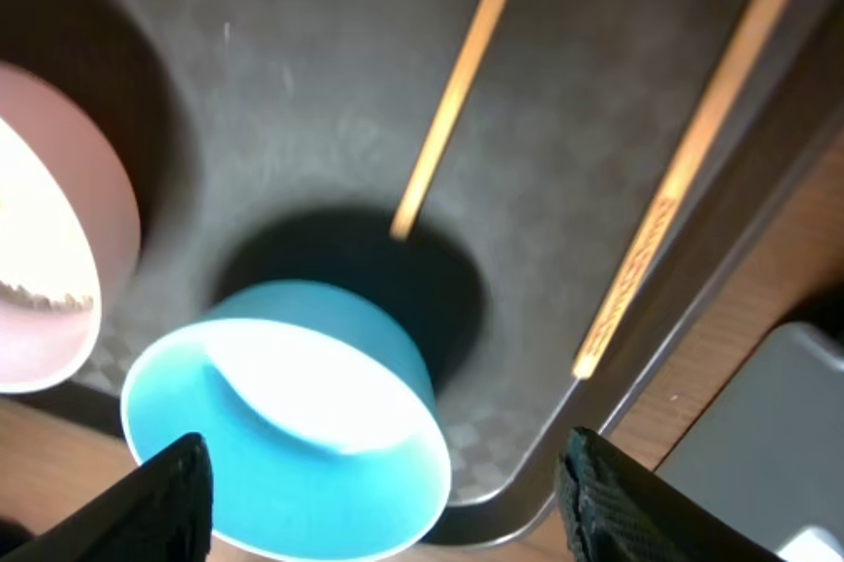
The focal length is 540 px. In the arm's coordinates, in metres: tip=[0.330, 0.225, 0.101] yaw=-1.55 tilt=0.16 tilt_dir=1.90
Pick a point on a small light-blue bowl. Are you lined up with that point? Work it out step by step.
Small light-blue bowl: at (294, 379)
Spot straight below the gripper: (426, 236)
Error right in the image ≈ -0.052 m
Error up in the image ≈ -0.068 m
Image right, in the arm's axes = (cos(yaw), sin(yaw)) = (cos(-1.55), sin(-1.55)) = (0.021, -1.000)
Image up, in the arm's axes = (-sin(yaw), cos(yaw)) = (1.000, 0.021)
Move = error right × image right + error up × image up = -0.052 × (0.021, -1.000) + (-0.068) × (1.000, 0.021) = (-0.069, 0.051) m
Goal = tip + move = (0.330, 0.225) + (-0.069, 0.051) = (0.261, 0.276) m
Length of the move = √((-0.069)² + 0.051²) = 0.086 m
Lined up (within 0.02 m)? 0.086 ≥ 0.02, so no
